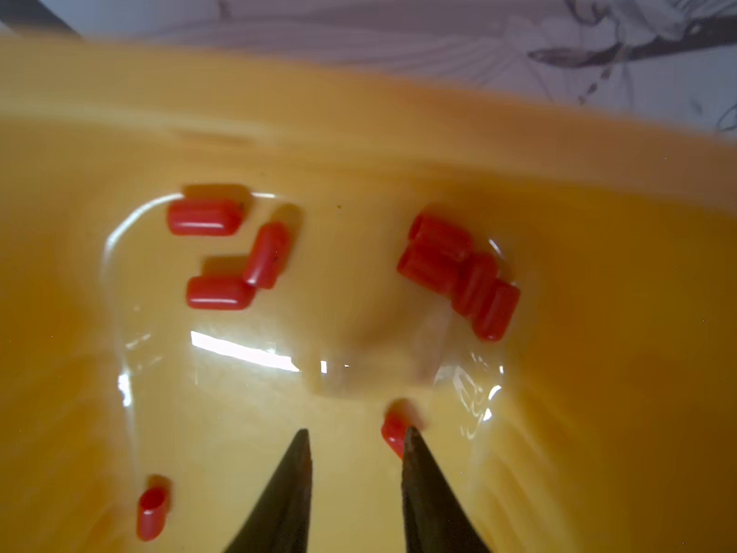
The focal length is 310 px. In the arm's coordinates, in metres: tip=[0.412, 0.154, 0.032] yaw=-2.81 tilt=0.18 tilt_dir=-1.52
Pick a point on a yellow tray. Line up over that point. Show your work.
Yellow tray: pixel (58, 444)
Spot straight below the gripper: (355, 405)
Offset right in the image ≈ -0.087 m
Offset up in the image ≈ 0.005 m (measured parallel to the ground, though from here the point appears below the landing spot)
Image right, in the arm's axes = (cos(yaw), sin(yaw)) = (cos(-2.81), sin(-2.81)) = (-0.946, -0.326)
Image up, in the arm's axes = (-sin(yaw), cos(yaw)) = (0.326, -0.946)
Move = offset right × image right + offset up × image up = -0.087 × (-0.946, -0.326) + 0.005 × (0.326, -0.946) = (0.084, 0.024) m
New position = tip + move = (0.412, 0.154) + (0.084, 0.024) = (0.496, 0.178) m
Length of the move = √(0.084² + 0.024²) = 0.087 m
Lined up already (within 0.02 m)? 0.087 ≥ 0.02, so no
